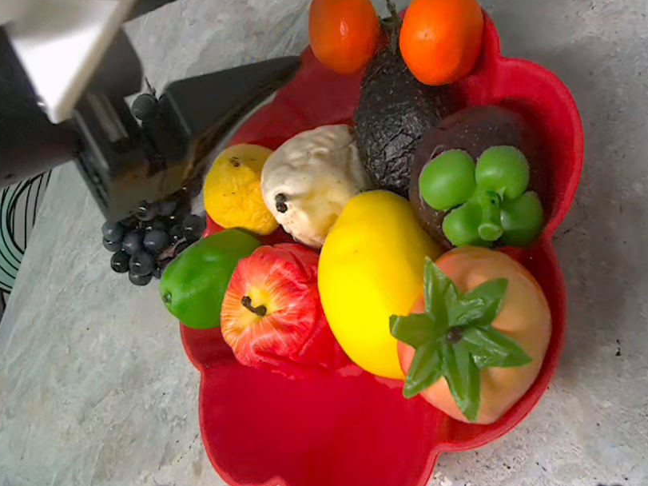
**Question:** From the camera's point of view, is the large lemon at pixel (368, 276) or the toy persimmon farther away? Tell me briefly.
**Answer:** Probably the large lemon.

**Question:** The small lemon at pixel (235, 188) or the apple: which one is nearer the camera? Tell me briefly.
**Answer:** Going with the apple.

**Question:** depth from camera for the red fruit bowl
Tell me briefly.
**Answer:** 27.0 centimeters or so.

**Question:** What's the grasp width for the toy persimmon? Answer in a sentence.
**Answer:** It's about 4.6 centimeters across.

